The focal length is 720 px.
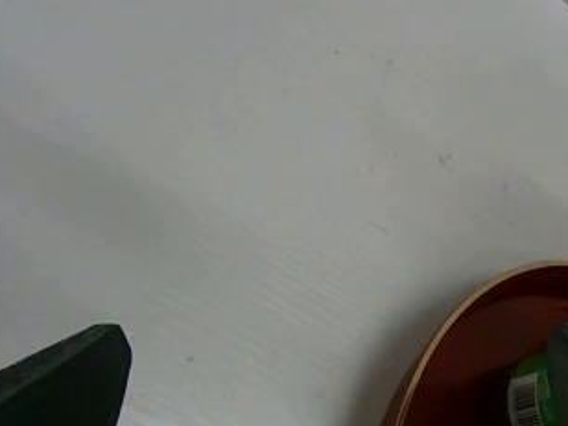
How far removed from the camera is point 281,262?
29.8 centimetres

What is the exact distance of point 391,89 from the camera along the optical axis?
1.231 ft

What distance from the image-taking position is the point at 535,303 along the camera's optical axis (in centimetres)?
35.6

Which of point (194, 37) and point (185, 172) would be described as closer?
point (185, 172)

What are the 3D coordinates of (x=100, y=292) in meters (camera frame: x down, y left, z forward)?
(0.028, 0.063, 0.256)

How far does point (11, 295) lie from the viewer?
9.52 inches

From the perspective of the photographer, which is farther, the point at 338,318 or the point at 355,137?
the point at 355,137

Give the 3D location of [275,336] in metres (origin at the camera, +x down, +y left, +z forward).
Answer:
(0.049, 0.003, 0.282)

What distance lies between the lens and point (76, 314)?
24.9 centimetres

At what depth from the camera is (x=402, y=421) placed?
0.286m

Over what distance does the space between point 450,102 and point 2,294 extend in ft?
0.840

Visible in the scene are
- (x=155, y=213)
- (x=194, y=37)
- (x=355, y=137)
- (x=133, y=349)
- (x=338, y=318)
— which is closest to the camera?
(x=133, y=349)

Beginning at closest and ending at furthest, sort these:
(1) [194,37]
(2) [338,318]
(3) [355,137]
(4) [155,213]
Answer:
(4) [155,213] < (2) [338,318] < (1) [194,37] < (3) [355,137]

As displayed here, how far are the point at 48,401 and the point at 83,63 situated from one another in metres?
0.201

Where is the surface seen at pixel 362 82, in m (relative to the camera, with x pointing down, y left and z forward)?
(-0.066, -0.040, 0.367)

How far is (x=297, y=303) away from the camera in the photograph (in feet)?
0.963

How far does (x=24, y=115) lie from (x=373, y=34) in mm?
192

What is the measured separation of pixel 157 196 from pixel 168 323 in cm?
5.1

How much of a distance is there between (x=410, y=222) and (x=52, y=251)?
0.166 metres

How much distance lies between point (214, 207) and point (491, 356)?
0.148 meters

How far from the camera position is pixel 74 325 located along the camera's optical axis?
0.247m

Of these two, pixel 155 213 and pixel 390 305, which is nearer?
pixel 155 213

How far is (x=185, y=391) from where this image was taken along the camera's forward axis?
25.6 centimetres
